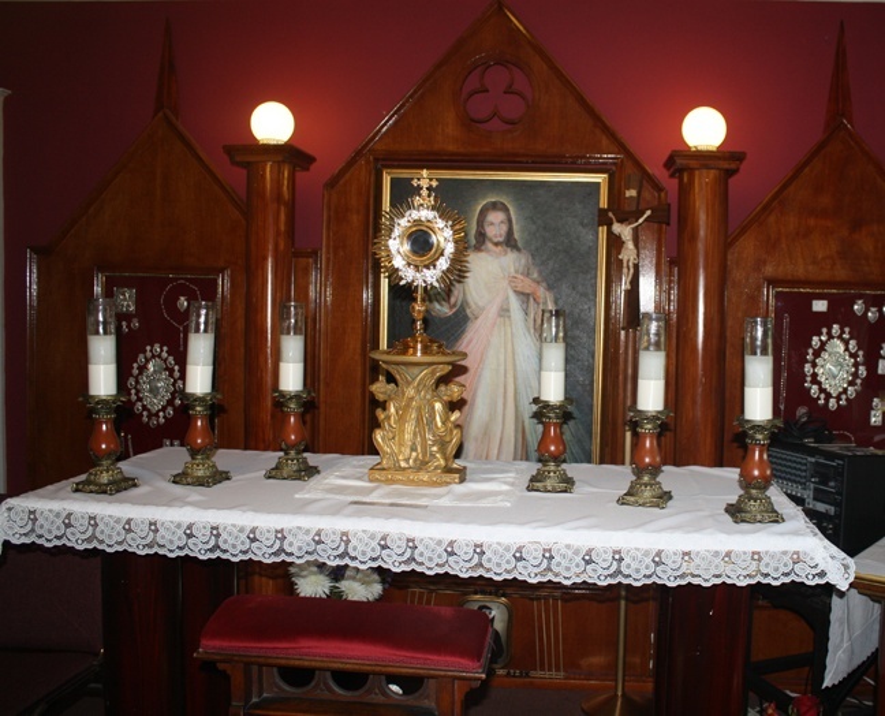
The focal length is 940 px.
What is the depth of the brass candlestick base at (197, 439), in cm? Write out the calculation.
Edges: (208, 392), (200, 487)
Real size ≈ 32.8 cm
Apparent size = √((208 - 200)² + (487 - 392)²) = 95 px
Distance from the camera = focal length · real size / apparent size = 940 · 32.8 / 95 = 324.5 cm
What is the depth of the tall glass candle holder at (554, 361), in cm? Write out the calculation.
Edges: (553, 308), (551, 403)
Real size ≈ 31.9 cm
Apparent size = √((553 - 551)² + (403 - 308)²) = 95 px
Distance from the camera = focal length · real size / apparent size = 940 · 31.9 / 95 = 315.6 cm
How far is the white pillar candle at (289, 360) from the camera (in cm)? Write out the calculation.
Edges: (292, 335), (291, 392)
Real size ≈ 20.1 cm
Apparent size = √((292 - 291)² + (392 - 335)²) = 57 px
Distance from the camera = focal length · real size / apparent size = 940 · 20.1 / 57 = 331.5 cm
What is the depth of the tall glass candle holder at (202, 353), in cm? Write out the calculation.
Edges: (202, 301), (198, 395)
Real size ≈ 32.5 cm
Apparent size = √((202 - 198)² + (395 - 301)²) = 94 px
Distance from the camera = focal length · real size / apparent size = 940 · 32.5 / 94 = 325.0 cm
